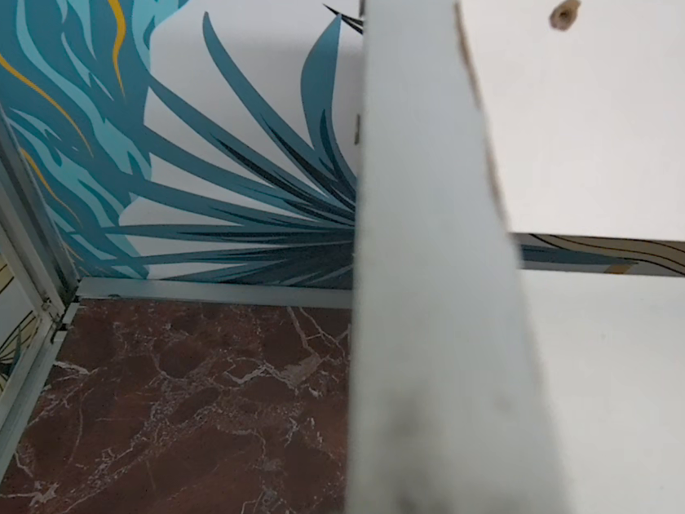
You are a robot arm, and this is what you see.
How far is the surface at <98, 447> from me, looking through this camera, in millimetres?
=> 407 mm.
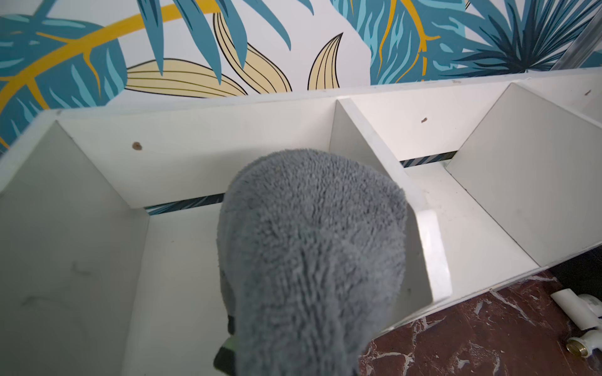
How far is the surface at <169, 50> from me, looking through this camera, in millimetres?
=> 309 mm.
